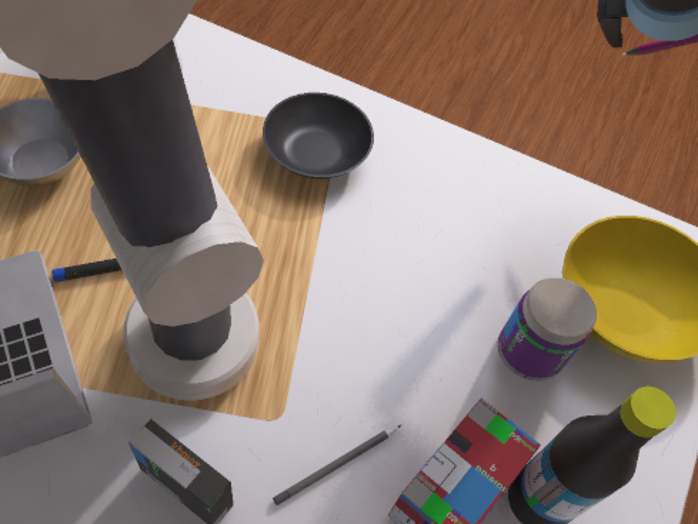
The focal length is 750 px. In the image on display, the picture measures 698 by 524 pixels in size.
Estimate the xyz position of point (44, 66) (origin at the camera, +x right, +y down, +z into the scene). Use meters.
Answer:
(-0.138, -0.088, 0.337)

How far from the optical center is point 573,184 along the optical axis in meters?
0.906

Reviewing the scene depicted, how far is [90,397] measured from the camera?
699 mm

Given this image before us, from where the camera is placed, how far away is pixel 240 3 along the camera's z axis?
2366 mm

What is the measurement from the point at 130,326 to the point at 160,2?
422mm

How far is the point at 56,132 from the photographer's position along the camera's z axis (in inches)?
33.65

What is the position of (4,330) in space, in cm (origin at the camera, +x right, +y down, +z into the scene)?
(-33.6, 6.7, 71.3)

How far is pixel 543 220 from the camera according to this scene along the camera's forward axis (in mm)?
872

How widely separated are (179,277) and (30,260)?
1.005 ft

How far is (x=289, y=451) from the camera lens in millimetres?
692

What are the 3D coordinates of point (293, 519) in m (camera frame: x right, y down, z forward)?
(-0.050, 0.231, 0.659)

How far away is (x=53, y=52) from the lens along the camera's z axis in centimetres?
33.4

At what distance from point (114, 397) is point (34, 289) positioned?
14.4cm

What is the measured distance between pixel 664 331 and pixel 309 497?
1.363ft

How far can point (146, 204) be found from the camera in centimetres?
48.2

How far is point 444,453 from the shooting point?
62.9 centimetres
